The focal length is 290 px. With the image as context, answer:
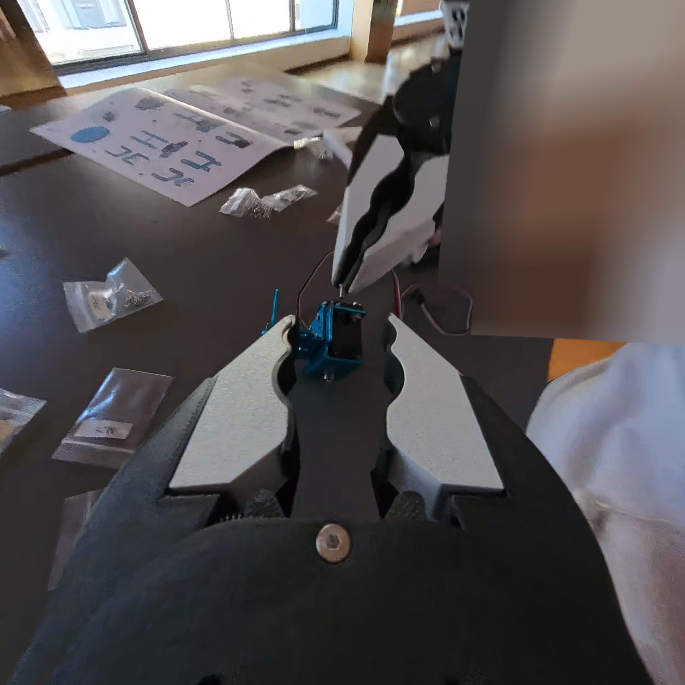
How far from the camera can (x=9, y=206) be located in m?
0.289

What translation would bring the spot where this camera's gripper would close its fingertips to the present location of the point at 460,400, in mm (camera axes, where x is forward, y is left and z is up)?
(-69, -35, -31)

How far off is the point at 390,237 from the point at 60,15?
13.443 ft

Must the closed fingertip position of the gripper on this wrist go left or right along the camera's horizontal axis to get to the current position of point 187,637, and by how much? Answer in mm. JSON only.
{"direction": "left", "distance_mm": 21}

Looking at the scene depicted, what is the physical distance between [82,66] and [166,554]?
4.152m

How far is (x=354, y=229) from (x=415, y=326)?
0.108 m

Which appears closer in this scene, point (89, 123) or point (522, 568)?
point (522, 568)

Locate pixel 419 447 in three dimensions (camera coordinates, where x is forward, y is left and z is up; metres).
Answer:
(0.071, -0.019, -0.026)

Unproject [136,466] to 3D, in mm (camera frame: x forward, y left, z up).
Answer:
(67, 48, -29)

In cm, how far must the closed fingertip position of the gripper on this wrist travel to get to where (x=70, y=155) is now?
44.7

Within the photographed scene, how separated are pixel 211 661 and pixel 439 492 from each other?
46mm

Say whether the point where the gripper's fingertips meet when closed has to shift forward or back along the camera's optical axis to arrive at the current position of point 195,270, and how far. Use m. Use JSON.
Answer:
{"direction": "forward", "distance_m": 0.111}

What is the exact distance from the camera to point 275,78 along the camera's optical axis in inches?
24.08

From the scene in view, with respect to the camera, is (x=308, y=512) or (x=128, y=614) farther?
(x=308, y=512)

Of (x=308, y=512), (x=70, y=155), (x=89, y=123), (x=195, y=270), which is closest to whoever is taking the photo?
(x=308, y=512)

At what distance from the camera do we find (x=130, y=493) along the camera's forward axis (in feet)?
0.203

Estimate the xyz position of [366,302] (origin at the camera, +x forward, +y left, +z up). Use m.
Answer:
(0.263, -0.022, 0.037)

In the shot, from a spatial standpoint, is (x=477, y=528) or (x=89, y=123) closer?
(x=477, y=528)

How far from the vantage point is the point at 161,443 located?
7.2 cm

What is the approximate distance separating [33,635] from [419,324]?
0.279m

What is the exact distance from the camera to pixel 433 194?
168mm

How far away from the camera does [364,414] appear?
200mm

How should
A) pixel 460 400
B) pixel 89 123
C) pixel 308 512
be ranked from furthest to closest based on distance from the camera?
pixel 89 123 > pixel 308 512 > pixel 460 400

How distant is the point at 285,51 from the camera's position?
382.1 cm

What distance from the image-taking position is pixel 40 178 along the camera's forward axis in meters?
0.321

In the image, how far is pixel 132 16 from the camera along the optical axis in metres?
2.618

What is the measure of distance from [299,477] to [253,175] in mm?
369
